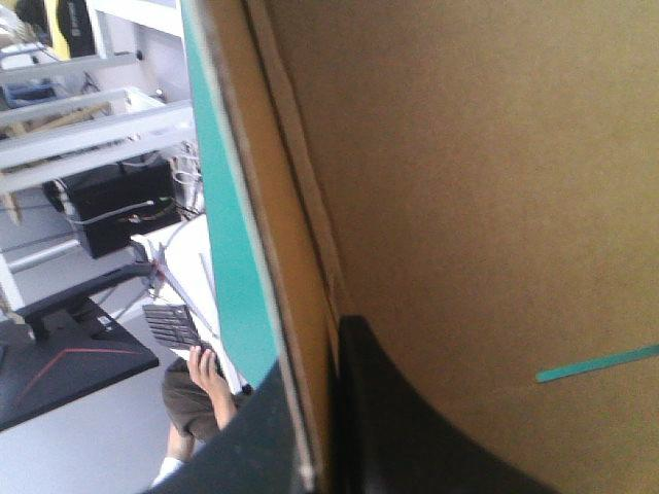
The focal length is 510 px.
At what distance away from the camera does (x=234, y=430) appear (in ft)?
0.24

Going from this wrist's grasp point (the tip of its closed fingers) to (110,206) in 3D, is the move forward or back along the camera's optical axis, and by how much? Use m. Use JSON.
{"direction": "forward", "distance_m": 1.385}

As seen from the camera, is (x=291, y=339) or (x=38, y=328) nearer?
(x=291, y=339)

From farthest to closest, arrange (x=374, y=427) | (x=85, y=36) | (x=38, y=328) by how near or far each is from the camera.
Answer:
(x=85, y=36) > (x=38, y=328) > (x=374, y=427)

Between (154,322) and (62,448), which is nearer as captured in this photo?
(154,322)

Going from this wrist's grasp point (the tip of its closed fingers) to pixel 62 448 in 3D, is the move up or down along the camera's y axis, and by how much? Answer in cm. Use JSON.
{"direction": "down", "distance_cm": 77.9}

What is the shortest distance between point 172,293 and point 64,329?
11.57 inches

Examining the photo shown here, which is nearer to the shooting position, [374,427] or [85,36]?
[374,427]

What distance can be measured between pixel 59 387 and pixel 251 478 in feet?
3.74

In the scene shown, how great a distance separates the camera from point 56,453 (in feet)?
5.97

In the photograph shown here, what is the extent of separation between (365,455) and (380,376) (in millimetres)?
22

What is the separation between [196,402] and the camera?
111.0 cm

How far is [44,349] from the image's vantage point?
111.3cm

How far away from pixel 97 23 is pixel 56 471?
59.54 inches

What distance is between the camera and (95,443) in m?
1.88

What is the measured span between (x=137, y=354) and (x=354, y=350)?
1165 millimetres

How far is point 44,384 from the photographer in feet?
3.37

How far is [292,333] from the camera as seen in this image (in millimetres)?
79

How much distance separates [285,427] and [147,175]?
5.228 ft

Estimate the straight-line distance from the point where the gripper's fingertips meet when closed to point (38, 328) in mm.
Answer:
1211

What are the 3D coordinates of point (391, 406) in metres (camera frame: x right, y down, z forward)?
(0.010, 0.029, 0.079)

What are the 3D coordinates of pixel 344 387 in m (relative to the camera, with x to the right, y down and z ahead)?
(0.004, 0.031, 0.096)

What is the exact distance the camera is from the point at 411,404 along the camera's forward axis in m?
0.08

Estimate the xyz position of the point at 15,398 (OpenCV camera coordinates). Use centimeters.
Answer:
(-59.3, 34.0, 98.7)

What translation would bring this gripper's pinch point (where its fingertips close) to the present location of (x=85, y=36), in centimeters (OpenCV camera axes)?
(-76.1, -62.0, 151.2)

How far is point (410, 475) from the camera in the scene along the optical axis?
6.0 centimetres

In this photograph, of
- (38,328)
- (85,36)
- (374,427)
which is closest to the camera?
(374,427)
